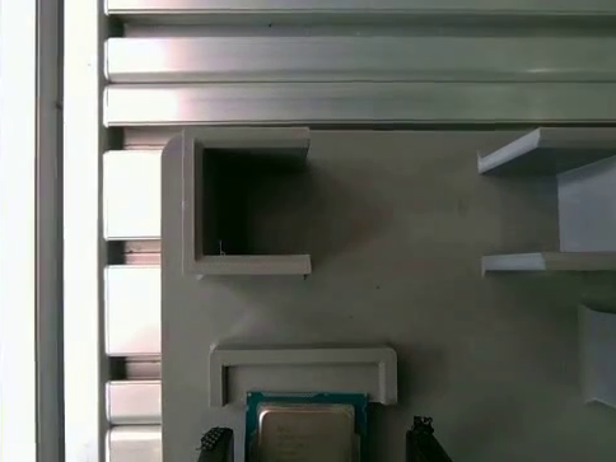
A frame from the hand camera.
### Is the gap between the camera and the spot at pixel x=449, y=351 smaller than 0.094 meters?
No.

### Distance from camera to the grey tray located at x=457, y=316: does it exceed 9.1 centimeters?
Yes.

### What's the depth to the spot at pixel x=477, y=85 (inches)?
7.2

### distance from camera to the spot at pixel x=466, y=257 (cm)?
17.3

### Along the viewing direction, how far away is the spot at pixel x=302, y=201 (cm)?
17.1

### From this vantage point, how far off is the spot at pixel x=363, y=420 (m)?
0.156

